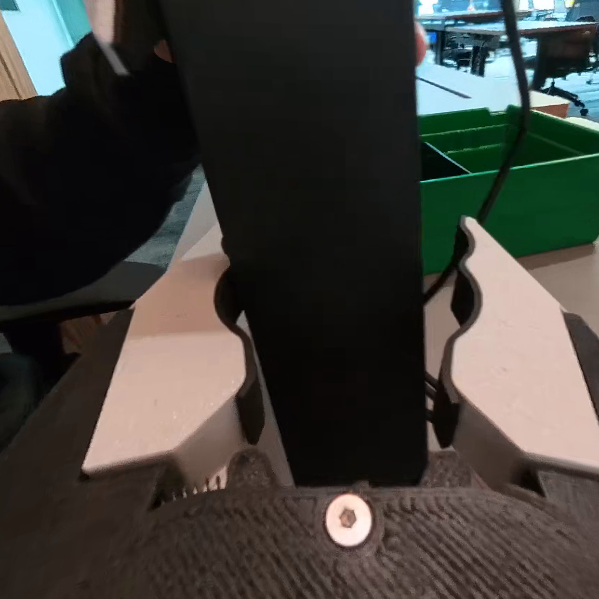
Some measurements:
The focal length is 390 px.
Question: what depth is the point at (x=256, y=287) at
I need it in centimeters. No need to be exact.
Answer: about 10 centimeters

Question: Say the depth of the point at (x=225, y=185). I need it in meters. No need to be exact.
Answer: about 0.08 meters

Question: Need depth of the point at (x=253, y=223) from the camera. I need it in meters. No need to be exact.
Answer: about 0.09 meters

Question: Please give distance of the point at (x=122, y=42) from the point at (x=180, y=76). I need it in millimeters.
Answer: about 12 millimeters

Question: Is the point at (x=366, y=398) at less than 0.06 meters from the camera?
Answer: no

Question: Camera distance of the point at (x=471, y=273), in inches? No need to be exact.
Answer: about 4 inches

